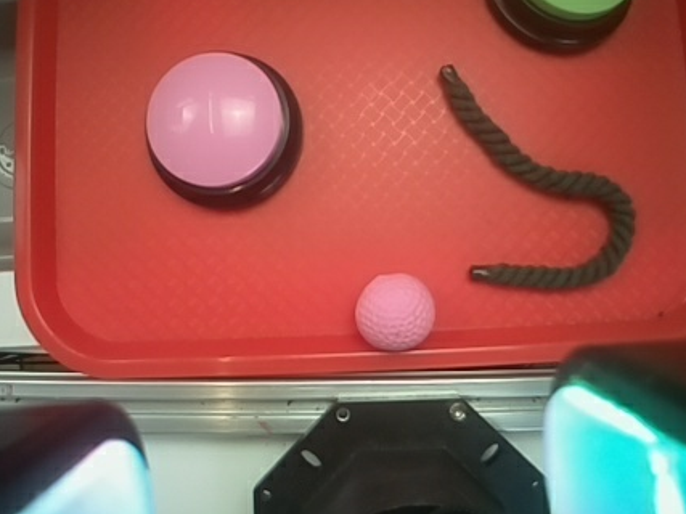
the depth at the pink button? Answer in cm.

Roughly 27.7 centimetres.

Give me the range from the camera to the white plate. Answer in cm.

I don't see the white plate anywhere in the frame.

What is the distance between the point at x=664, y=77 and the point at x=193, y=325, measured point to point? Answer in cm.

roughly 31.5 centimetres

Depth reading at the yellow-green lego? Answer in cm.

There isn't a yellow-green lego in this view.

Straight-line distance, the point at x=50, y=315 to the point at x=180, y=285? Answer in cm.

roughly 7.4 centimetres

